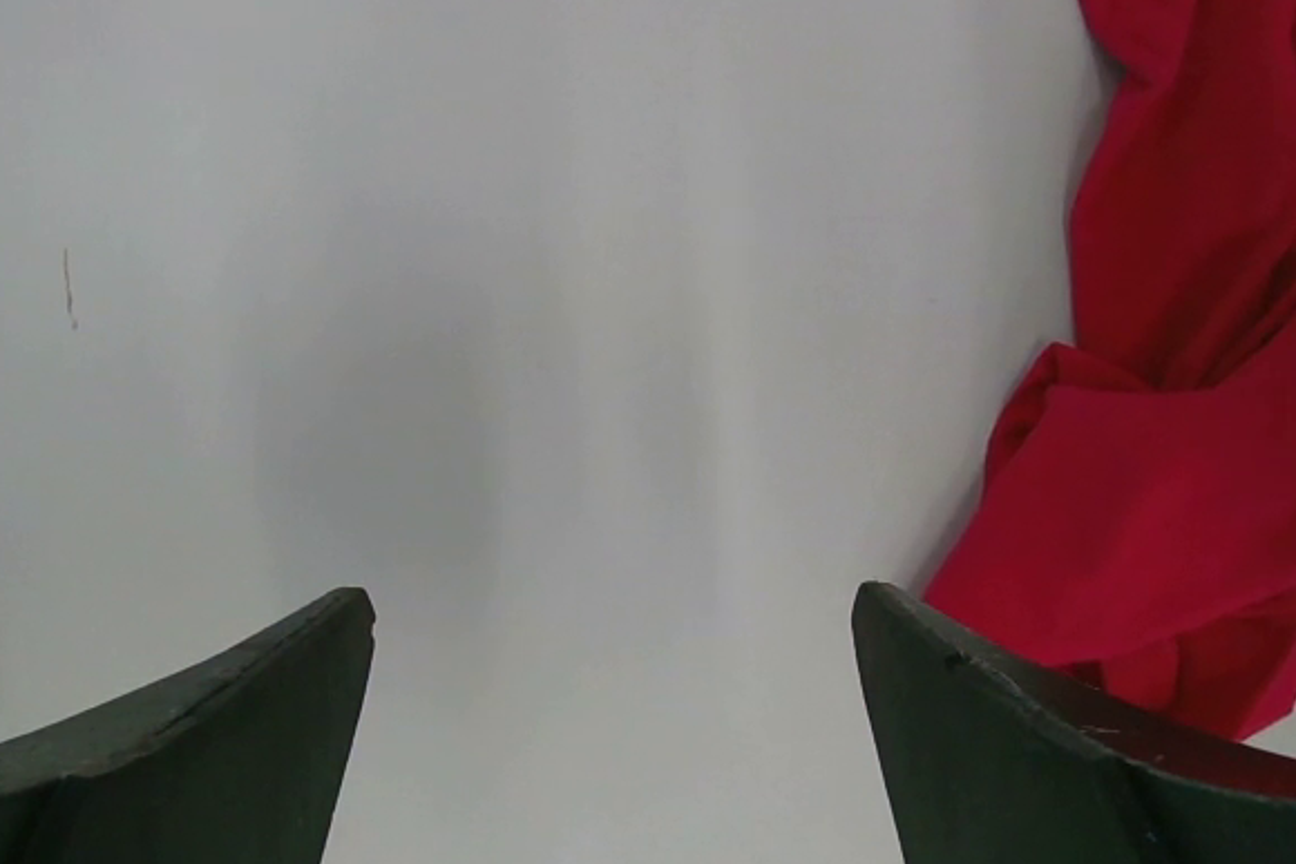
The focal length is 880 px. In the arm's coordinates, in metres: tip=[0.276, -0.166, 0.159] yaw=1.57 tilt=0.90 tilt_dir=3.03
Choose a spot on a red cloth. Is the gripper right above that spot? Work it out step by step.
Red cloth: at (1140, 550)
Where the gripper would land: (556, 556)
Offset right in the image ≈ 0.189 m
Offset up in the image ≈ 0.002 m
Image right, in the arm's axes = (cos(yaw), sin(yaw)) = (cos(1.57), sin(1.57)) = (0.001, 1.000)
Image up, in the arm's axes = (-sin(yaw), cos(yaw)) = (-1.000, 0.001)
Move = offset right × image right + offset up × image up = 0.189 × (0.001, 1.000) + 0.002 × (-1.000, 0.001) = (-0.002, 0.189) m
New position = tip + move = (0.276, -0.166) + (-0.002, 0.189) = (0.274, 0.023) m
Length of the move = √((-0.002)² + 0.189²) = 0.189 m
Lined up (within 0.02 m)? 0.189 ≥ 0.02, so no
